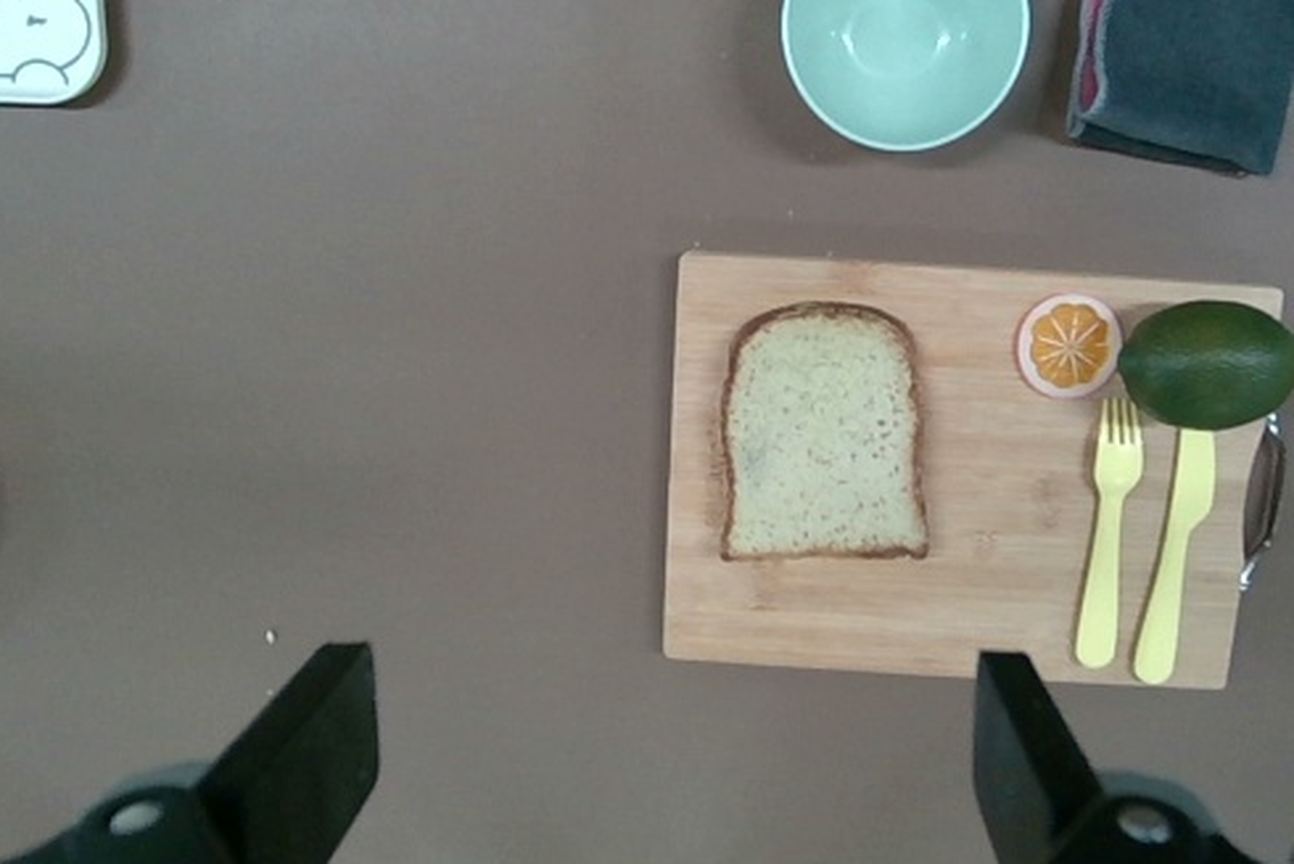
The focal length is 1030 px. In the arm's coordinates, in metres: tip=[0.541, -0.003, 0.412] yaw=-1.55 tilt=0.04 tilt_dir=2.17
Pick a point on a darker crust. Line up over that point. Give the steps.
Darker crust: pixel (830, 310)
Going straight down, the gripper lands at: (750, 310)
Error right in the image ≈ 0.044 m
Error up in the image ≈ 0.000 m
Image right, in the arm's axes = (cos(yaw), sin(yaw)) = (cos(-1.55), sin(-1.55)) = (0.021, -1.000)
Image up, in the arm's axes = (-sin(yaw), cos(yaw)) = (1.000, 0.021)
Move = error right * image right + error up * image up = 0.044 * (0.021, -1.000) + 0.000 * (1.000, 0.021) = (0.001, -0.044) m
Target = tip + move = (0.541, -0.003) + (0.001, -0.044) = (0.542, -0.047) m
Distance to move = sqrt(0.001^2 + (-0.044)^2) = 0.044 m
Lined up already (within 0.02 m)? 0.044 >= 0.02, so no
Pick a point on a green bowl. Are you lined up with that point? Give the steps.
Green bowl: pixel (907, 19)
Going straight down, the gripper lands at: (750, 310)
Error right in the image ≈ 0.083 m
Error up in the image ≈ 0.153 m
Image right, in the arm's axes = (cos(yaw), sin(yaw)) = (cos(-1.55), sin(-1.55)) = (0.021, -1.000)
Image up, in the arm's axes = (-sin(yaw), cos(yaw)) = (1.000, 0.021)
Move = error right * image right + error up * image up = 0.083 * (0.021, -1.000) + 0.153 * (1.000, 0.021) = (0.155, -0.080) m
Target = tip + move = (0.541, -0.003) + (0.155, -0.080) = (0.696, -0.083) m
Distance to move = sqrt(0.155^2 + (-0.080)^2) = 0.174 m
Lined up (within 0.02 m)? 0.174 >= 0.02, so no
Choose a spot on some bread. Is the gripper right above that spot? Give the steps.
Bread: pixel (817, 397)
Going straight down, the gripper lands at: (750, 310)
Error right in the image ≈ 0.036 m
Error up in the image ≈ -0.049 m
Image right, in the arm's axes = (cos(yaw), sin(yaw)) = (cos(-1.55), sin(-1.55)) = (0.021, -1.000)
Image up, in the arm's axes = (-sin(yaw), cos(yaw)) = (1.000, 0.021)
Move = error right * image right + error up * image up = 0.036 * (0.021, -1.000) + (-0.049) * (1.000, 0.021) = (-0.048, -0.037) m
Target = tip + move = (0.541, -0.003) + (-0.048, -0.037) = (0.493, -0.040) m
Distance to move = sqrt((-0.048)^2 + (-0.037)^2) = 0.061 m
Lined up (within 0.02 m)? 0.061 >= 0.02, so no
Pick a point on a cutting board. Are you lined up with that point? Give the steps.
Cutting board: pixel (1004, 458)
Going straight down, the gripper lands at: (750, 310)
Error right in the image ≈ 0.141 m
Error up in the image ≈ -0.085 m
Image right, in the arm's axes = (cos(yaw), sin(yaw)) = (cos(-1.55), sin(-1.55)) = (0.021, -1.000)
Image up, in the arm's axes = (-sin(yaw), cos(yaw)) = (1.000, 0.021)
Move = error right * image right + error up * image up = 0.141 * (0.021, -1.000) + (-0.085) * (1.000, 0.021) = (-0.082, -0.143) m
Target = tip + move = (0.541, -0.003) + (-0.082, -0.143) = (0.459, -0.146) m
Distance to move = sqrt((-0.082)^2 + (-0.143)^2) = 0.165 m
Lined up (within 0.02 m)? 0.165 >= 0.02, so no
